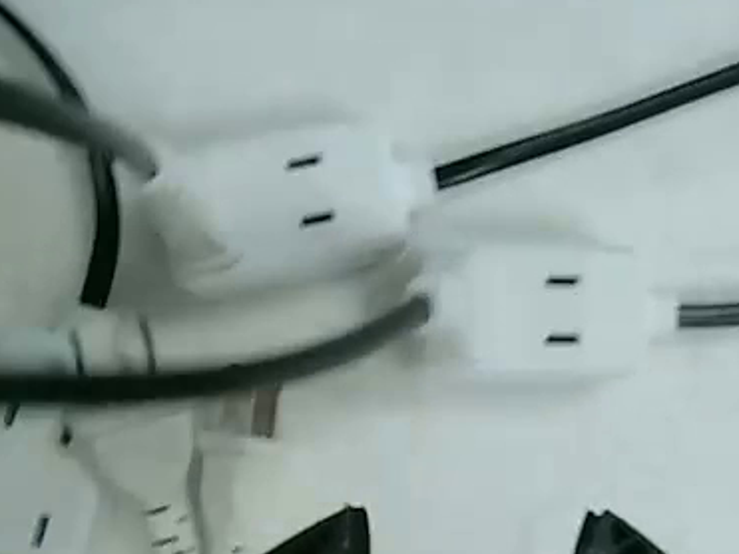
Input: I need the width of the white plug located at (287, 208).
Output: It's about 31 millimeters across.
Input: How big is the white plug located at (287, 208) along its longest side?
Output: I'd say 59 millimeters.
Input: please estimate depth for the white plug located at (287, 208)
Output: 187 millimeters, roughly.
